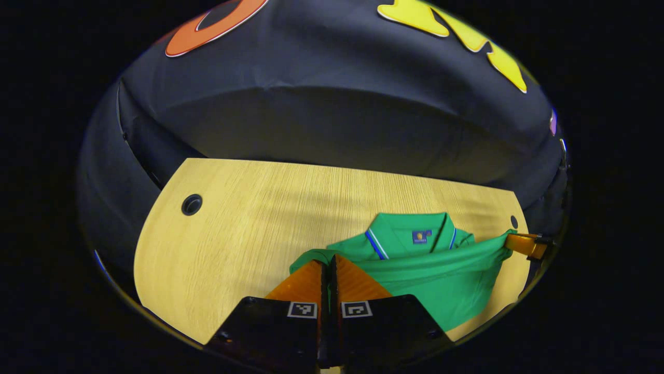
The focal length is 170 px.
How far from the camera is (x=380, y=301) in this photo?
2.31 inches
